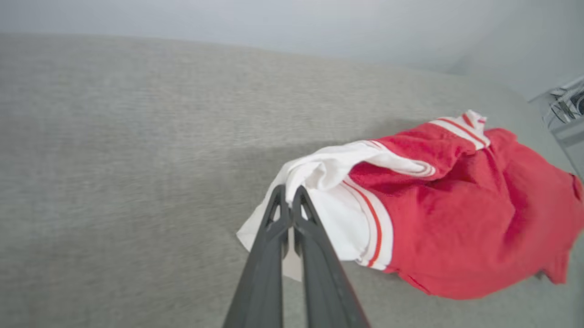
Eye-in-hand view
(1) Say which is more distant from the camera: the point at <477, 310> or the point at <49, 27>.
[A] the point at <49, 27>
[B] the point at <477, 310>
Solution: A
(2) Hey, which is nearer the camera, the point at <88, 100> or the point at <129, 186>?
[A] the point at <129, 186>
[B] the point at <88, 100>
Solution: A
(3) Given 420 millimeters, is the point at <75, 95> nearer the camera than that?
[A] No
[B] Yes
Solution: B
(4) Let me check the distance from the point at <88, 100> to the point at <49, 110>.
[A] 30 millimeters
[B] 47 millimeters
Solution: A
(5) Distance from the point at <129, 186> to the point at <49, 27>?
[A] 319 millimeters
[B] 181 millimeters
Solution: A
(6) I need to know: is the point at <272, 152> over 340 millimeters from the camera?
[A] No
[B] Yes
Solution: A
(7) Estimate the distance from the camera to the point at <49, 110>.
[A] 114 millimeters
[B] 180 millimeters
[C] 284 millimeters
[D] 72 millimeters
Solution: B
